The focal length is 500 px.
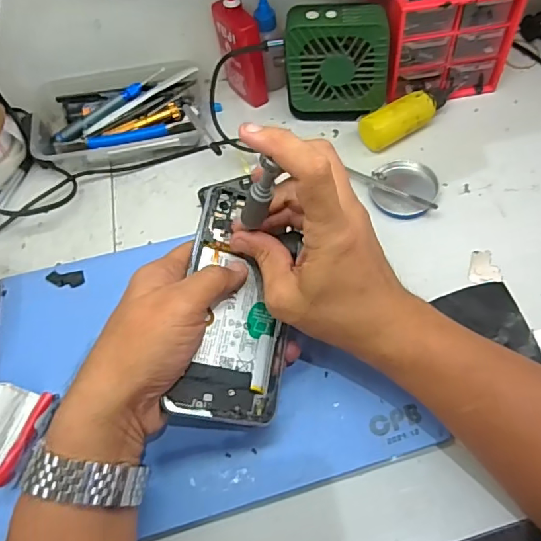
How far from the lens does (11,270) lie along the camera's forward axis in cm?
46.6

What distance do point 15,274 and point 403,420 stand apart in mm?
346

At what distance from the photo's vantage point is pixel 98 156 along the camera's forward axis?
50.0cm

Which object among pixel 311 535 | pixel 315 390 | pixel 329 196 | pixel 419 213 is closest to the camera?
pixel 329 196

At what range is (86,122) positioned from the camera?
20.22 inches

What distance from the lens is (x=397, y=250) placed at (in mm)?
435

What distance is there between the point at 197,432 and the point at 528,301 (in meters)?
0.279

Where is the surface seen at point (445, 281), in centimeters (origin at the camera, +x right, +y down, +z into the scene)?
(15.0, 0.9, 41.7)

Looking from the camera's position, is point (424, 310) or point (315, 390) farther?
point (315, 390)

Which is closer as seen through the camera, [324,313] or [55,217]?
[324,313]

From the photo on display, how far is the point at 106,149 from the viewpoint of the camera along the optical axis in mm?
499

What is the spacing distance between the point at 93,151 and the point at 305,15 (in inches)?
9.46

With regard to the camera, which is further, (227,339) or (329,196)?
(227,339)

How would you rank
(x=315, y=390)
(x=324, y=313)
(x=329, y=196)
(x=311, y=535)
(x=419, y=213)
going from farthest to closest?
(x=419, y=213), (x=315, y=390), (x=311, y=535), (x=324, y=313), (x=329, y=196)

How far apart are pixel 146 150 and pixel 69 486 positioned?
1.044ft

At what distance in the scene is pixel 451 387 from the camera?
0.991ft

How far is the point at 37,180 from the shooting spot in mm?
512

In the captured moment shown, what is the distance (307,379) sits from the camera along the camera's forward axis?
380mm

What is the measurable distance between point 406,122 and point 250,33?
6.87 inches

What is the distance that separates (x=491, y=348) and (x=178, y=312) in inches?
7.76

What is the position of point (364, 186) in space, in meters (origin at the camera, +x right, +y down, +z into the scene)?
(0.091, -0.081, 0.469)

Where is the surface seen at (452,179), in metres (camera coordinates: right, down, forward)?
(0.178, -0.089, 0.468)

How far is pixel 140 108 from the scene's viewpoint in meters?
0.522
